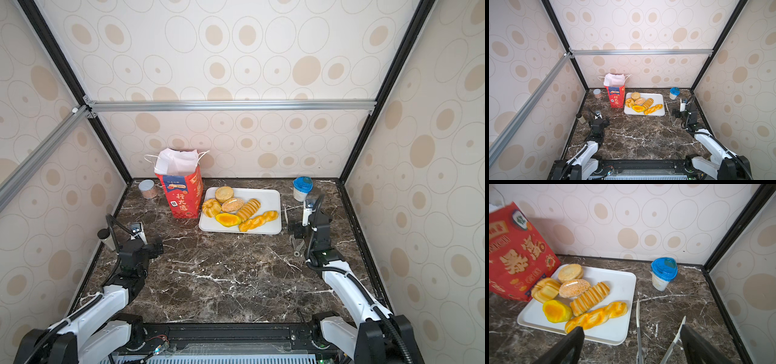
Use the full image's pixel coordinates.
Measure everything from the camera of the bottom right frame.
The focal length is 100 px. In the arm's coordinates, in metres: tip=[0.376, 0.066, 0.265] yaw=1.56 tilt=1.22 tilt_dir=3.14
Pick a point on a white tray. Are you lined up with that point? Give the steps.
White tray: pixel (621, 284)
Spot straight below the gripper: (632, 359)
Offset right in the image ≈ -0.048 m
Offset up in the image ≈ 0.242 m
Image right, in the arm's axes = (cos(yaw), sin(yaw)) = (cos(1.56), sin(1.56)) = (0.011, 1.000)
Image up, in the arm's axes = (-sin(yaw), cos(yaw)) = (-1.000, 0.011)
Move = offset right × image right + offset up × image up = -0.048 × (0.011, 1.000) + 0.242 × (-1.000, 0.011) = (-0.243, -0.045) m
Target = tip + move = (0.376, 0.066) + (-0.243, -0.045) = (0.133, 0.021) m
Distance to move = √((-0.243)² + (-0.045)²) = 0.247 m
Lined up (within 0.02 m)? 0.247 ≥ 0.02, so no
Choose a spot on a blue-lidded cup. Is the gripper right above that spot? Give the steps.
Blue-lidded cup: pixel (663, 274)
Spot straight below the gripper: (632, 359)
Offset right in the image ≈ 0.109 m
Offset up in the image ≈ 0.204 m
Image right, in the arm's axes = (cos(yaw), sin(yaw)) = (cos(1.56), sin(1.56)) = (0.011, 1.000)
Image up, in the arm's axes = (-sin(yaw), cos(yaw)) = (-1.000, 0.011)
Move = offset right × image right + offset up × image up = 0.109 × (0.011, 1.000) + 0.204 × (-1.000, 0.011) = (-0.203, 0.111) m
Target = tip + move = (0.376, 0.066) + (-0.203, 0.111) = (0.173, 0.177) m
Distance to move = √((-0.203)² + 0.111²) = 0.231 m
Lined up (within 0.02 m)? 0.231 ≥ 0.02, so no
